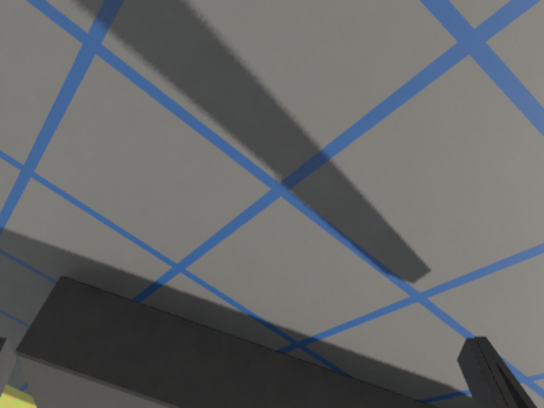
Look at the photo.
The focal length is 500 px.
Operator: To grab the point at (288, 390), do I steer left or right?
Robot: Pretty sure it's right.
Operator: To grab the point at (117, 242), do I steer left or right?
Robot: Pretty sure it's left.
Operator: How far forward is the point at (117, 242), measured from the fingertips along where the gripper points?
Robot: Looks like 0.032 meters.
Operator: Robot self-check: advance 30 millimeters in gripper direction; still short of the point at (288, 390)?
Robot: no
